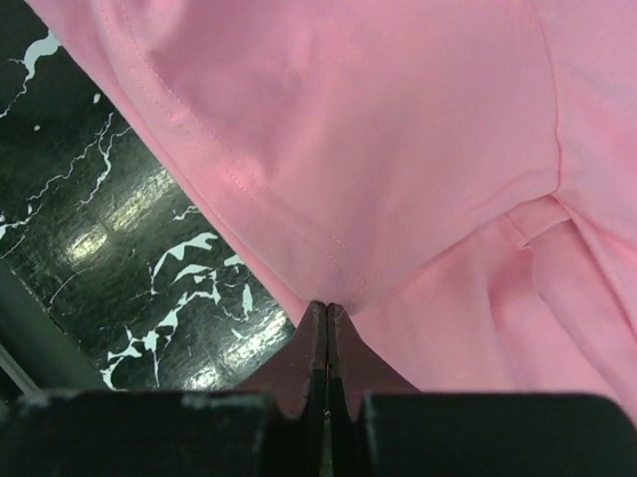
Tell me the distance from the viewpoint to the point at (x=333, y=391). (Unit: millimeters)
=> 79 millimeters
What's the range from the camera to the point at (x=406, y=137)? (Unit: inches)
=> 7.0 inches
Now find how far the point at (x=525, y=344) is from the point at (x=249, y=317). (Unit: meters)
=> 0.122 meters
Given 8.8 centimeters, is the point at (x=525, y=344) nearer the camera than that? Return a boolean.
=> false
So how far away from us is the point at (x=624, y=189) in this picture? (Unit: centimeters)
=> 18.1 centimeters
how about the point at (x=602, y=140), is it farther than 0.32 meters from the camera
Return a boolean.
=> false
